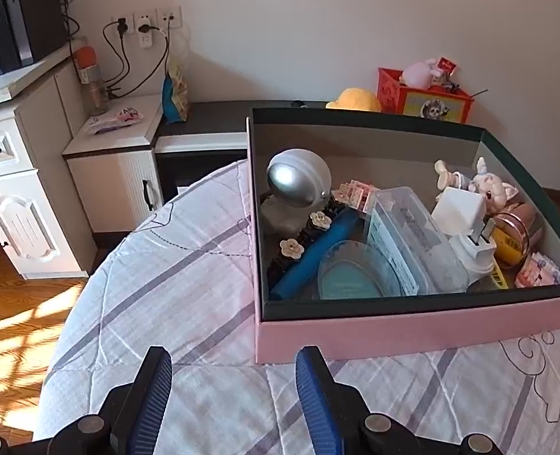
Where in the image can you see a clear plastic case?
(411,242)

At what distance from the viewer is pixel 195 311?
224 millimetres

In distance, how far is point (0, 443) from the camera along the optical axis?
0.052 m

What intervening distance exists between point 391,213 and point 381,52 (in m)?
1.259

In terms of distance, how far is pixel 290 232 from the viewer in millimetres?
253

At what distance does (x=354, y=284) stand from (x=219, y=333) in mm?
95

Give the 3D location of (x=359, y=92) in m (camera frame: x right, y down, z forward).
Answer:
(0.267, -0.442, 1.087)

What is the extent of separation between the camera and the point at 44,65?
80.2cm

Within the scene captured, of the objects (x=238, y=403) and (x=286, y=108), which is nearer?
(x=238, y=403)

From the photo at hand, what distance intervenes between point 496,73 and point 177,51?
1357mm

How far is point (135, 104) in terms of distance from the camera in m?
1.168

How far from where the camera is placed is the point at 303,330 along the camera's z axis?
181 mm

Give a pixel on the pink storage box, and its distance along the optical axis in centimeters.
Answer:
[411,328], 19.1 centimeters

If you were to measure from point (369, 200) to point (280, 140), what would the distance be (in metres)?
0.152

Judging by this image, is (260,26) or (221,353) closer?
(221,353)

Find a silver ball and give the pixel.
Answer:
(295, 178)

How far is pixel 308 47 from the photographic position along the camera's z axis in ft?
3.950

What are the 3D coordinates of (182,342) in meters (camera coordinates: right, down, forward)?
(-0.060, 0.071, 0.206)

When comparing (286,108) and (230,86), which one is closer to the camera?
(286,108)

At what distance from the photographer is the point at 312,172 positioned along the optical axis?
240 millimetres

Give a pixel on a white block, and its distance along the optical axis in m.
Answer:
(459, 213), 0.263 m
